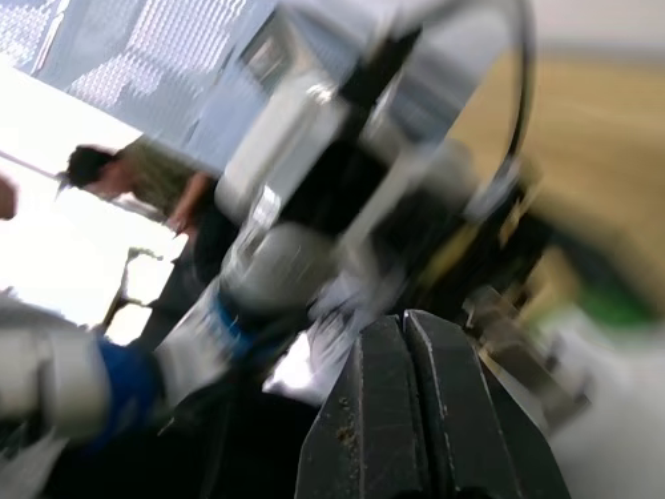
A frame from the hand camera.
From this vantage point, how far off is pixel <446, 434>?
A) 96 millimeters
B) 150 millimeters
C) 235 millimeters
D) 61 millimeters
D)
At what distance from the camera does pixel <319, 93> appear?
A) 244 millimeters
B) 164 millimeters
B)
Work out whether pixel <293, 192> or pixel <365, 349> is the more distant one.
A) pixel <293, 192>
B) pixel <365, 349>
A)
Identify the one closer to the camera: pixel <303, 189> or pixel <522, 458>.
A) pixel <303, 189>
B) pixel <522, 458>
B)
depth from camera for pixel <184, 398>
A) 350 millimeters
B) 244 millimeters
A)
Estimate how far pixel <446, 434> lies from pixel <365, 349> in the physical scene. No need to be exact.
20 millimeters
